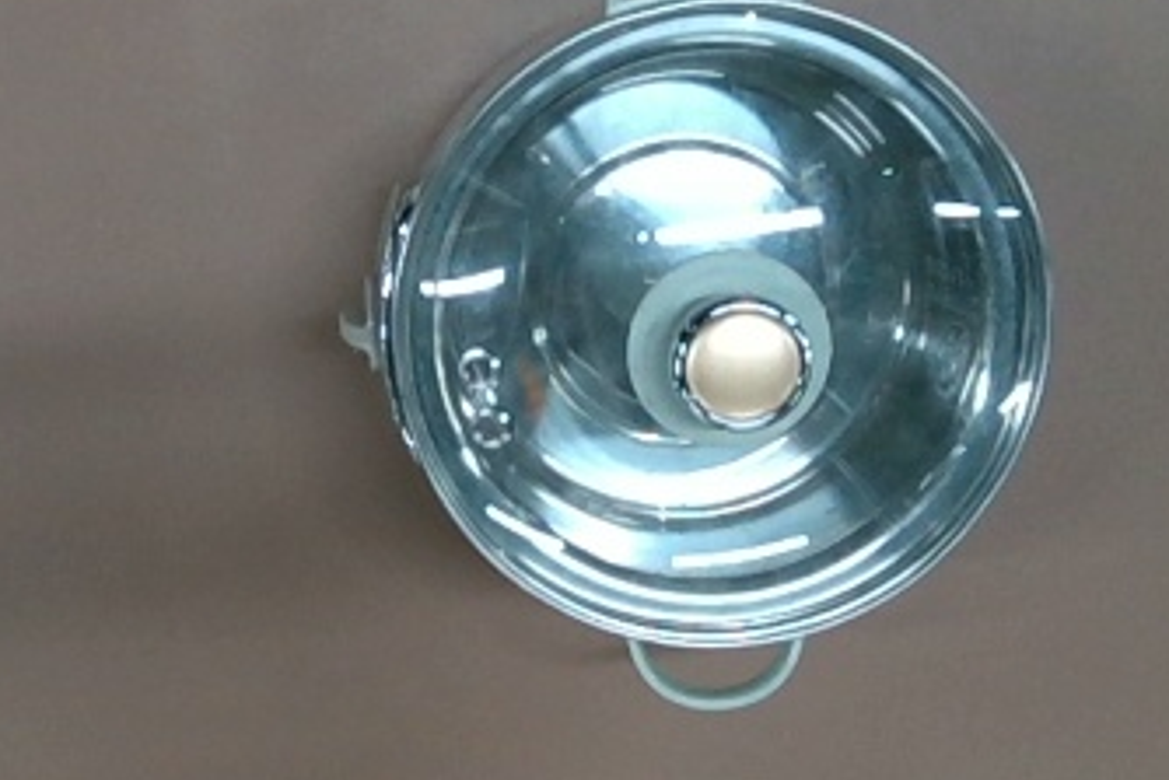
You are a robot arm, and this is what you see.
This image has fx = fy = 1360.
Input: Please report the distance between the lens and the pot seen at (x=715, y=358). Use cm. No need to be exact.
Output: ~45 cm
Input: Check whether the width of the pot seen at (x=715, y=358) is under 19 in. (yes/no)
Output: yes
